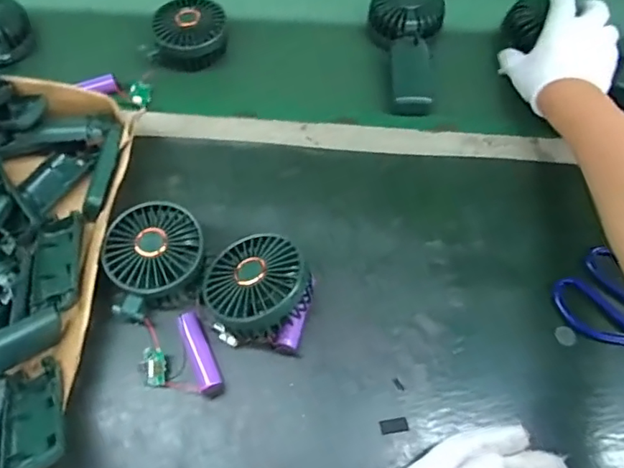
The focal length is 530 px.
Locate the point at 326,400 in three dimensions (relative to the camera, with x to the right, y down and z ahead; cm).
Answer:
(1.1, 13.5, 43.2)

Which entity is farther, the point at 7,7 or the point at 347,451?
the point at 7,7

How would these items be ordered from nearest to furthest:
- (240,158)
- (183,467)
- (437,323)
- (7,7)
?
(183,467) < (437,323) < (240,158) < (7,7)

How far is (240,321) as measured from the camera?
0.41m

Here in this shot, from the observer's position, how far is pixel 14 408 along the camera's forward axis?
1.285 ft

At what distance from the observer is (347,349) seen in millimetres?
457

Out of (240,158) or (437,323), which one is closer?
(437,323)

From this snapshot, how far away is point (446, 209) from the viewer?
1.723 feet

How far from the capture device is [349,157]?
0.54 m

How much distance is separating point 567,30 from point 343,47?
22.8 cm

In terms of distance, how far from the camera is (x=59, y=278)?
1.500 ft

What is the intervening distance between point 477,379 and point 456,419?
0.04 m

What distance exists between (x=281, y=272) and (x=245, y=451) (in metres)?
0.14

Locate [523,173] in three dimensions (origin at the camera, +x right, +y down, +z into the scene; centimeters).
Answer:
(20.4, -5.9, 52.9)

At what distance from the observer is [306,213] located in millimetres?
509

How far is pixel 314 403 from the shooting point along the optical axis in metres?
0.43

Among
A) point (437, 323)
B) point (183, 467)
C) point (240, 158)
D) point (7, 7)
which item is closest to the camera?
point (183, 467)

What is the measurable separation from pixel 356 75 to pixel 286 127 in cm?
9.8

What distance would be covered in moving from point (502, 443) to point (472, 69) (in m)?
0.44

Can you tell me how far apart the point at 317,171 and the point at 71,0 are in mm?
607

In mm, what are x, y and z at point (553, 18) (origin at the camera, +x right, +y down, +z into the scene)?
(252, -226, 576)

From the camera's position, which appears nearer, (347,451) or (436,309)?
(347,451)

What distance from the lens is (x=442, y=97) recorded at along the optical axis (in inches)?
26.06
